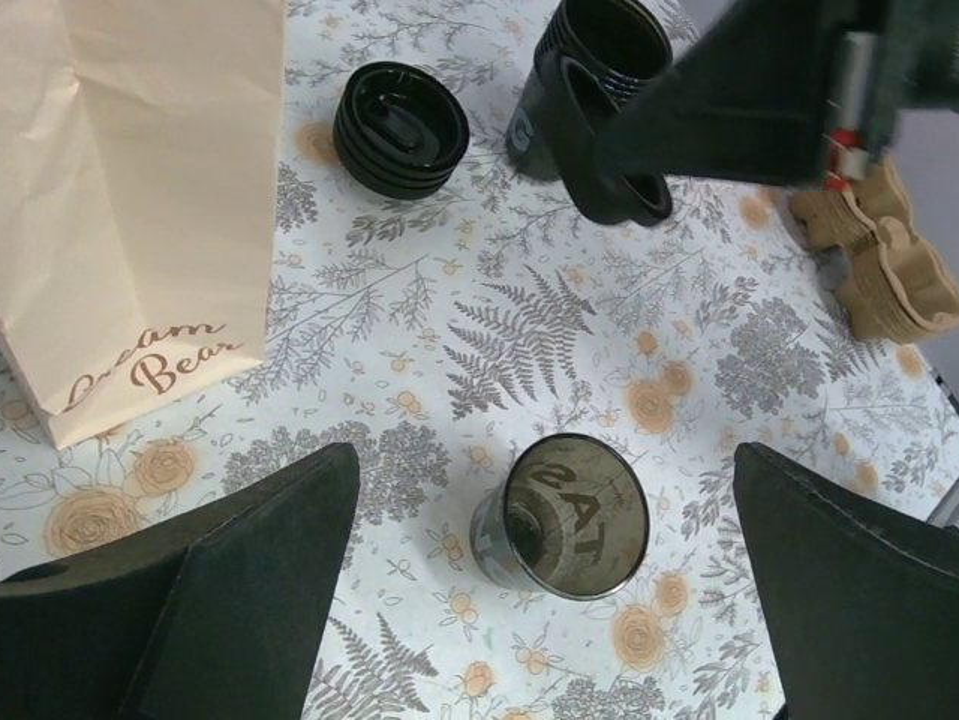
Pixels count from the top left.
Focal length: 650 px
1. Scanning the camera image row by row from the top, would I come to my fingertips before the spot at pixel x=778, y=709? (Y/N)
Y.
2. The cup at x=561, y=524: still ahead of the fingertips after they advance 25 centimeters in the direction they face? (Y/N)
N
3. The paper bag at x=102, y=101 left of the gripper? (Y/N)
Y
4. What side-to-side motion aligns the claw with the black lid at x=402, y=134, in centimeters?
That's 11.0 centimeters left.
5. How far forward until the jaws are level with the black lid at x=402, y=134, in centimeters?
34.2 centimeters along the approach axis.
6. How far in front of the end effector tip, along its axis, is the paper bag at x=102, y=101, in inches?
Around 4.0 inches forward.
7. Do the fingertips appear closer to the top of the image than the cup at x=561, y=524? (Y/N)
Y.
